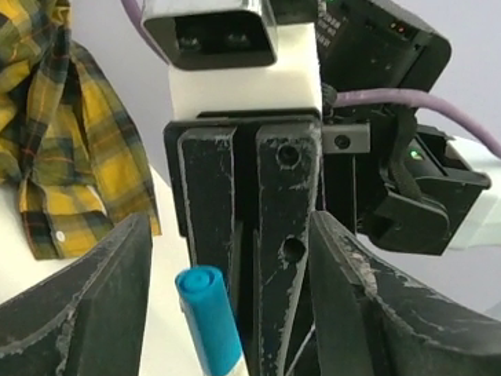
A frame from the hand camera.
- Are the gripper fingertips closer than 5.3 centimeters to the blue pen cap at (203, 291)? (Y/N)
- Y
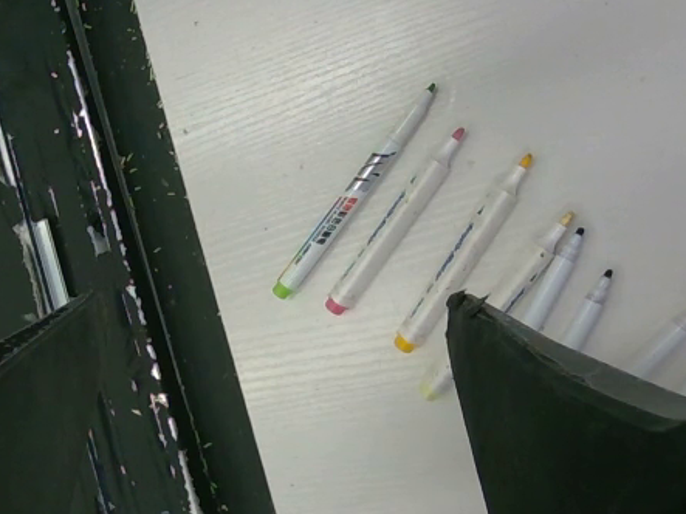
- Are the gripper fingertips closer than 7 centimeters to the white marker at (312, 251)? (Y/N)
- N
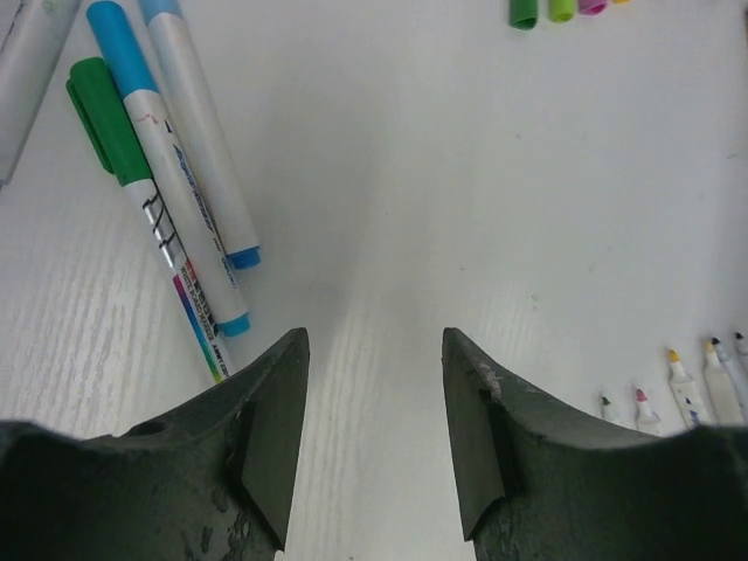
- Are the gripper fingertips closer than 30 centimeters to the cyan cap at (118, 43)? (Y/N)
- Y
